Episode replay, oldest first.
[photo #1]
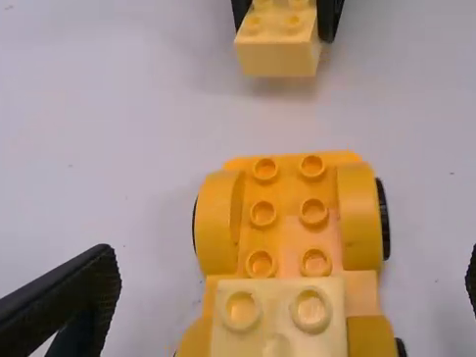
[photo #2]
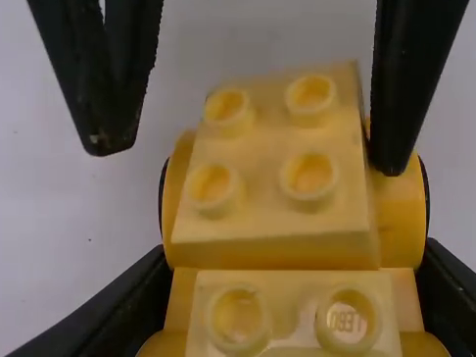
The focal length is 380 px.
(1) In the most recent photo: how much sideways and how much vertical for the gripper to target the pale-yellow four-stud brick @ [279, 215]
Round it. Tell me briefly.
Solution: Go 0 centimetres to the left and 3 centimetres up.
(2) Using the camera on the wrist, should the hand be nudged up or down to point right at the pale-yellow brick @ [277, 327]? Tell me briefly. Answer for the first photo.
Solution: It has to go down to point at the pale-yellow brick @ [277, 327].
